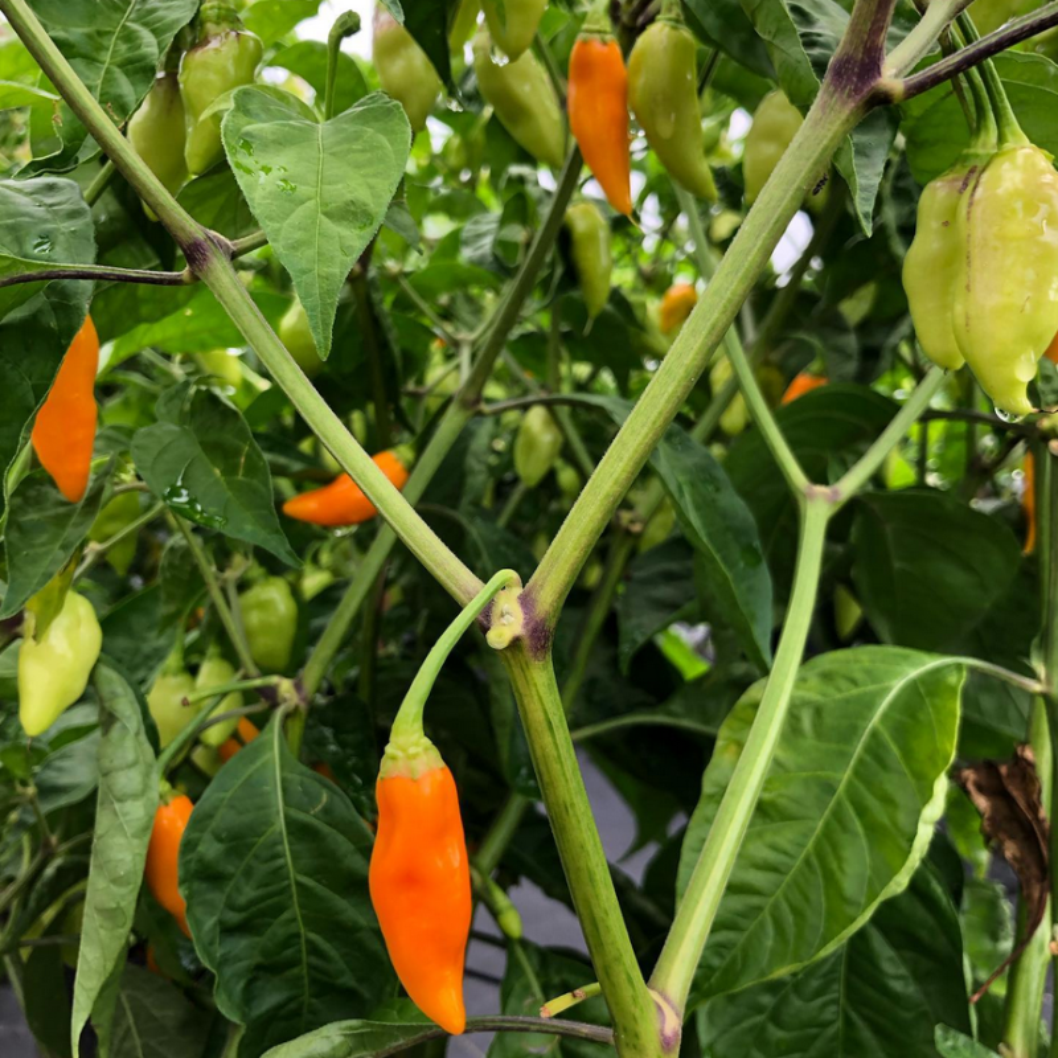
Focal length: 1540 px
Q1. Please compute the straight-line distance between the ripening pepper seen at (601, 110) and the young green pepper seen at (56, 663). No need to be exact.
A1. about 9 in

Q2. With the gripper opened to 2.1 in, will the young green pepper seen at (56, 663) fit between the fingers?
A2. yes

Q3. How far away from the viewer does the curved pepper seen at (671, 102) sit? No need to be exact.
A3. about 19 in

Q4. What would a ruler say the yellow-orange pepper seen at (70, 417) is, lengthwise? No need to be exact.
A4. about 2 in

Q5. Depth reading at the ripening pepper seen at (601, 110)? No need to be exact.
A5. about 19 in

